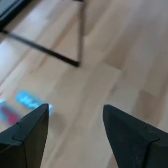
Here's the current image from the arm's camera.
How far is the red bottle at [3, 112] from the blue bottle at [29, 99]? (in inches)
1.8 in
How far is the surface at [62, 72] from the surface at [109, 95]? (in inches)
3.7 in
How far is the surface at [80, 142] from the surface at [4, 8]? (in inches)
13.0 in
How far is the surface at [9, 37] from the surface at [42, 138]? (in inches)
11.6 in
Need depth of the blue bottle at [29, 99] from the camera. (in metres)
0.242 m
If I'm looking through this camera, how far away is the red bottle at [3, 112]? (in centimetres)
23.3 cm
